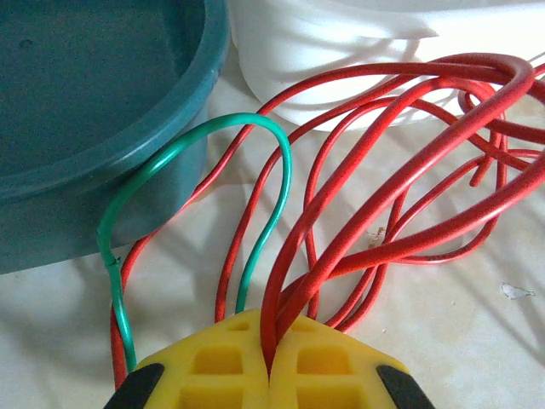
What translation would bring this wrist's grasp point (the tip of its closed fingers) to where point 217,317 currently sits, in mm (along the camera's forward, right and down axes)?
(18, -17, 3)

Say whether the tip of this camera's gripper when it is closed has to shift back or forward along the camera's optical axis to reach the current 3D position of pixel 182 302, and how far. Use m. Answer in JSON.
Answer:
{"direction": "forward", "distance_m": 0.021}

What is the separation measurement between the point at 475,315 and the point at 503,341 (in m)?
0.012

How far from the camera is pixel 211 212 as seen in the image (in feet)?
0.425

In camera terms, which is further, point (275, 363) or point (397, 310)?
point (397, 310)

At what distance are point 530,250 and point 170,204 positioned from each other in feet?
0.458

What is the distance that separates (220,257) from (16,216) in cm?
6.5

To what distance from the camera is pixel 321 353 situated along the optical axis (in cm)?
7.2

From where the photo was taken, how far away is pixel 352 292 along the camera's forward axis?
0.119m

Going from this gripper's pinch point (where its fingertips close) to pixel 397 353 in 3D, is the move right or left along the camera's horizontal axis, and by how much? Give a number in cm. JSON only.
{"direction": "right", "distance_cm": 4.4}

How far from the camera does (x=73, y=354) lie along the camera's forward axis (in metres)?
0.106

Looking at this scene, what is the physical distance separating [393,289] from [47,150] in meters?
0.144

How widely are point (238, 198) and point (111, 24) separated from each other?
0.111 metres

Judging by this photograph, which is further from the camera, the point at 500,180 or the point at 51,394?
the point at 500,180

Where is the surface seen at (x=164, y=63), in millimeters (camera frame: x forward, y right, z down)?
(152, -47, -66)

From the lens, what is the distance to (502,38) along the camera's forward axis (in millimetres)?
95

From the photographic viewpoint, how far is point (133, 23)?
0.532ft

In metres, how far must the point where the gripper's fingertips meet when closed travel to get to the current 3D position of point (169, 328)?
0.038

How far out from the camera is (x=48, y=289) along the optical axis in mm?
113

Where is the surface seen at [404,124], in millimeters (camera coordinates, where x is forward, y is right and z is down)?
(155, 64, -38)

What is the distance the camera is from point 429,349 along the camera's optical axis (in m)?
0.114

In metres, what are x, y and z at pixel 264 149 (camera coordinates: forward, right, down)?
(0.143, -0.001, -0.025)

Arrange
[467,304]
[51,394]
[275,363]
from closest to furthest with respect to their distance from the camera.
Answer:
[275,363]
[51,394]
[467,304]

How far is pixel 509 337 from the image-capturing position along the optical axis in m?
0.118

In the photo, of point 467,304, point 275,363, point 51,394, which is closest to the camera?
point 275,363
